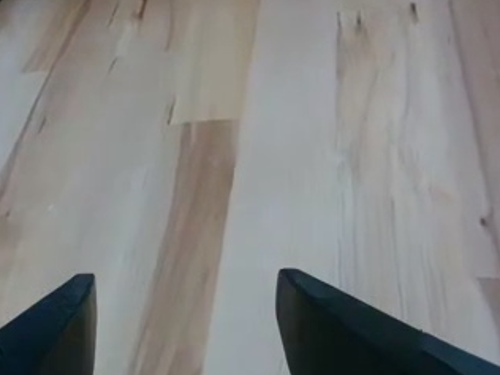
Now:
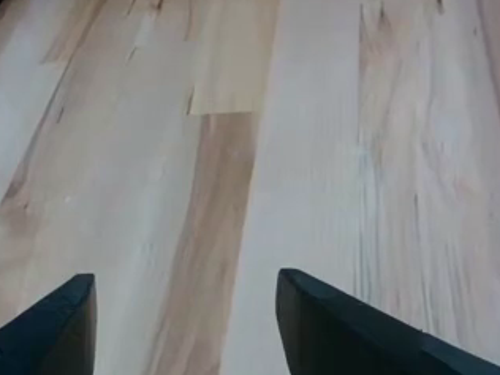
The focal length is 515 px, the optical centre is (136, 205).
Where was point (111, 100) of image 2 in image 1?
[93, 108]
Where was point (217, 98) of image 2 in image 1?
[198, 107]
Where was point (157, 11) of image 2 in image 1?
[138, 21]
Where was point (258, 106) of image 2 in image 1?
[238, 114]
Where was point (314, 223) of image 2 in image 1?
[293, 230]
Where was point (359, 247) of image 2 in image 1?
[338, 253]
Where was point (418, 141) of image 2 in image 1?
[394, 148]
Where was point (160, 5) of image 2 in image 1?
[141, 14]
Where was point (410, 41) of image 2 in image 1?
[386, 50]
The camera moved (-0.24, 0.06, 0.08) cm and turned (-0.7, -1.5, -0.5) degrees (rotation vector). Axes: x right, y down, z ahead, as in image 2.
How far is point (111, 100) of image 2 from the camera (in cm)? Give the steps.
Match in image 1: (93, 108)
Lens distortion: small
With the camera's turn undone = (93, 108) rotated by (0.7, 1.5, 0.5) degrees = (107, 101)
Parallax in x = 107 - 111 = -4 px, too small to triangulate
Depth ≈ 29.7 cm
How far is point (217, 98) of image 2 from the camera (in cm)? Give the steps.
Match in image 1: (198, 107)
Lens distortion: small
With the camera's turn undone = (198, 107) rotated by (0.7, 1.5, 0.5) degrees = (213, 101)
Parallax in x = 213 - 217 = -4 px, too small to triangulate
Depth ≈ 26.9 cm
